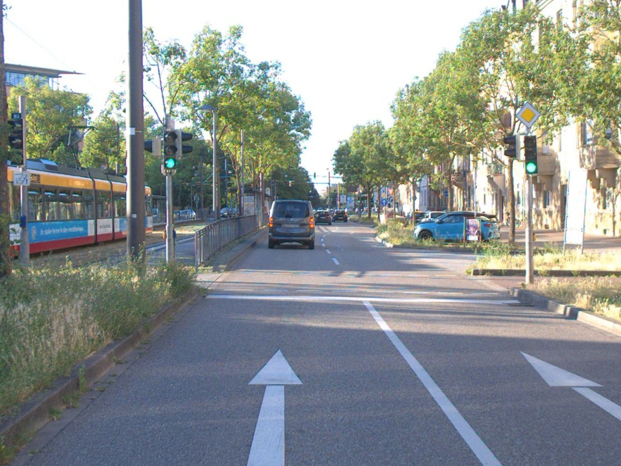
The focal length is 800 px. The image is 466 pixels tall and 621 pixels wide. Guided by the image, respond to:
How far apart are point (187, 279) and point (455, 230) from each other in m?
28.0

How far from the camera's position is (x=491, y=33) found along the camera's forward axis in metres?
31.5

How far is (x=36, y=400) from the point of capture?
17.4 feet

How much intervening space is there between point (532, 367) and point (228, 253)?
59.5 ft

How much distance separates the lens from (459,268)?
2159cm

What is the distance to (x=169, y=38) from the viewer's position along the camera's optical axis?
1998 cm

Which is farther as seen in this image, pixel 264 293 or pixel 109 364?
pixel 264 293

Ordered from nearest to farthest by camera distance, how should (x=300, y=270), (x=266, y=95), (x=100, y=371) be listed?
(x=100, y=371) < (x=300, y=270) < (x=266, y=95)

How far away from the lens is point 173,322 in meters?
11.1

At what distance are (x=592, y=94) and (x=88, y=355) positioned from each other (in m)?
15.2

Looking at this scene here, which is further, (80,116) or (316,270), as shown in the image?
(80,116)

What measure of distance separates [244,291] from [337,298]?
2.06 meters

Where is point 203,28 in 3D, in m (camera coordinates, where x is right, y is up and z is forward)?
(-4.21, 7.64, 31.32)

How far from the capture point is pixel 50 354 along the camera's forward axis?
19.8ft

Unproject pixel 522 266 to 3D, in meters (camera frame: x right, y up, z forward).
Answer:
(5.36, -0.82, 20.27)

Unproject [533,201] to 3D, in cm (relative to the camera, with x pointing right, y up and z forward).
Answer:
(1667, 222, 5975)

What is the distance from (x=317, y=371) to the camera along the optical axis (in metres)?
7.86

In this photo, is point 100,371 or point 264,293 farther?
point 264,293

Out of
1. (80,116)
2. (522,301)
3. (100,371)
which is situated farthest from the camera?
(80,116)

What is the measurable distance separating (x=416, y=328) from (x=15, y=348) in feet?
18.9

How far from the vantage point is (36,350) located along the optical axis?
6.98m

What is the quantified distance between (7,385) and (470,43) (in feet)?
94.4

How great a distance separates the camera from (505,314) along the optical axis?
12503 mm
